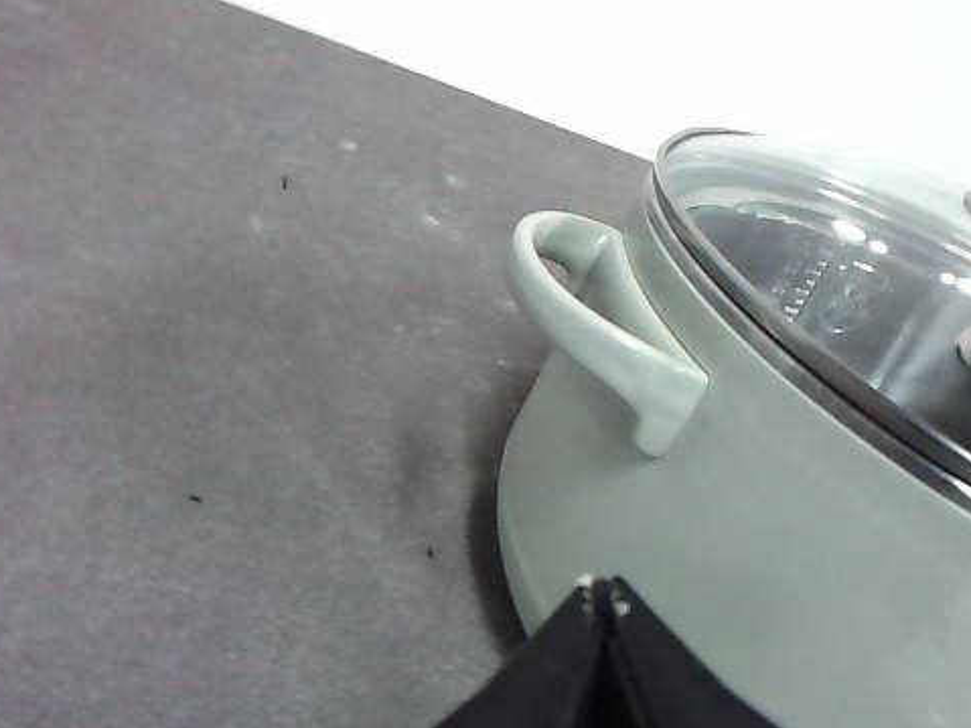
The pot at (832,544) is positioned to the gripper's right.
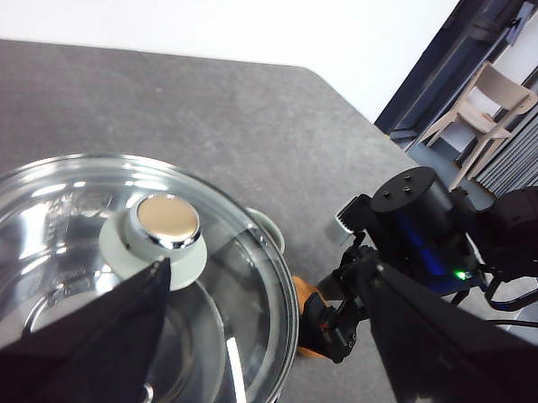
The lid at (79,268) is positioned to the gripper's left.
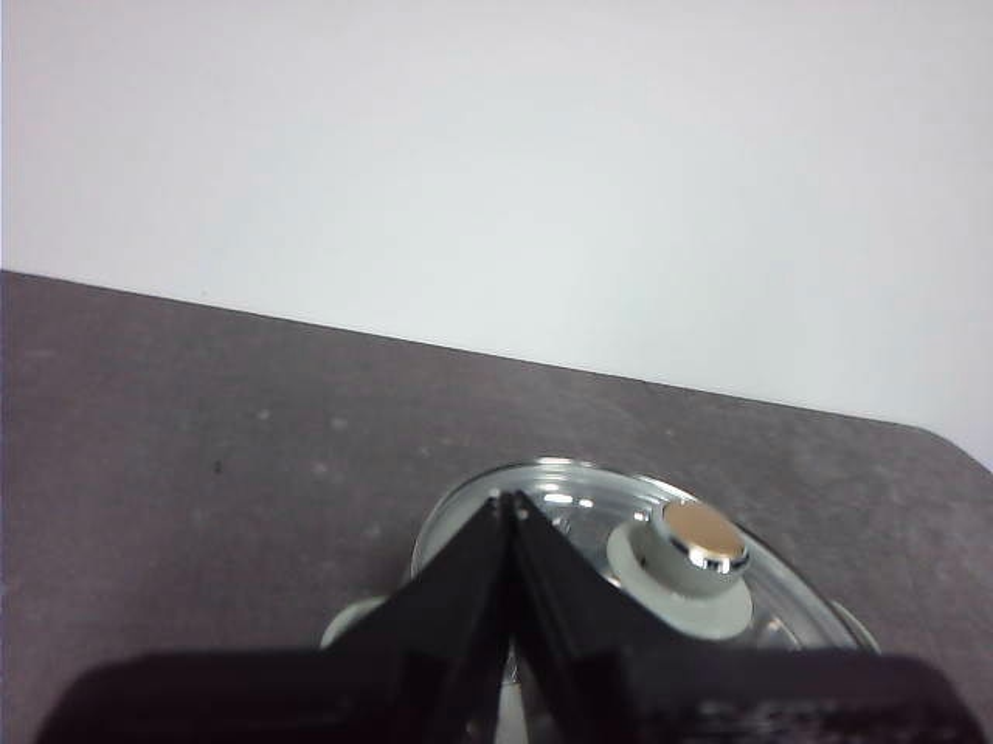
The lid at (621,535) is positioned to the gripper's right.
